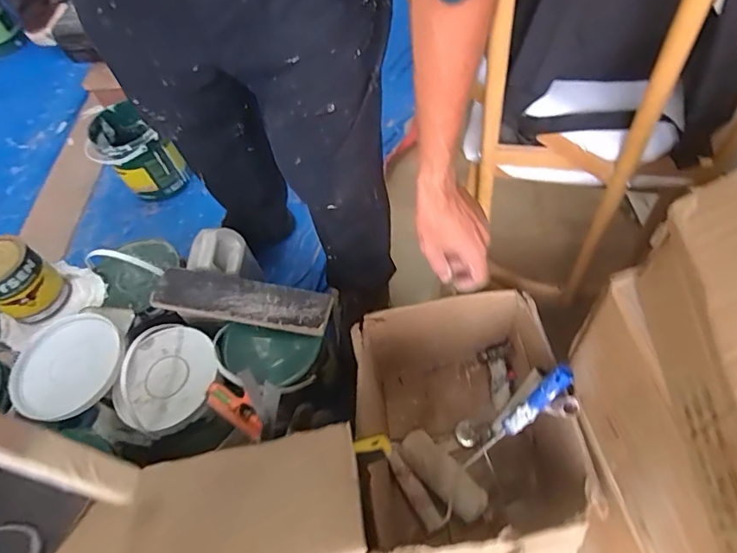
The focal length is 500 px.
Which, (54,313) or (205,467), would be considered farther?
(54,313)

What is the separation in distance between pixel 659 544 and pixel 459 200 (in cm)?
46.0

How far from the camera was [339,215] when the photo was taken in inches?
27.92

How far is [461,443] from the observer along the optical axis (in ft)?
3.063

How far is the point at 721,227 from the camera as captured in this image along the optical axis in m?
0.358

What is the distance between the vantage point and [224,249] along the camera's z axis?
990mm

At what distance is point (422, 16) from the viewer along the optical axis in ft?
1.304

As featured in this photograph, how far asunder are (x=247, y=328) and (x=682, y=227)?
2.351 feet

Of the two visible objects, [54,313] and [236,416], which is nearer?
[236,416]

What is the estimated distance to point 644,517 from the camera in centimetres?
58.4

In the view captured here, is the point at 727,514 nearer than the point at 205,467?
Yes

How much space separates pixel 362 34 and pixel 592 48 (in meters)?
0.283

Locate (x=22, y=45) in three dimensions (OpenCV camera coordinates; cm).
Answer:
(-123.3, -83.6, 185.0)

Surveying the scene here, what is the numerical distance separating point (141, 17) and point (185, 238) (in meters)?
0.838

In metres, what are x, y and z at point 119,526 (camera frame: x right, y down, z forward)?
(-0.216, 0.218, 0.472)

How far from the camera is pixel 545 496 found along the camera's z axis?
859 millimetres

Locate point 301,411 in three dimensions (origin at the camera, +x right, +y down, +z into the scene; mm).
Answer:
(-77, 159, 609)

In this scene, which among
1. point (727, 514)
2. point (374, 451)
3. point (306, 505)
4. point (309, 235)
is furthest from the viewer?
point (309, 235)

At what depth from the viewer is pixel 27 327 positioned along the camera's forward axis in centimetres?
98.6

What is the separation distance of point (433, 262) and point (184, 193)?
3.278 feet

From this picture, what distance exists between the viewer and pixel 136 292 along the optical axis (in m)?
0.986

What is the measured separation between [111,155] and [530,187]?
40.38 inches

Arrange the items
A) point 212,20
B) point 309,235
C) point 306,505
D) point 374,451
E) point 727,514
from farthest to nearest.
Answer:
point 309,235 > point 374,451 > point 212,20 > point 306,505 > point 727,514
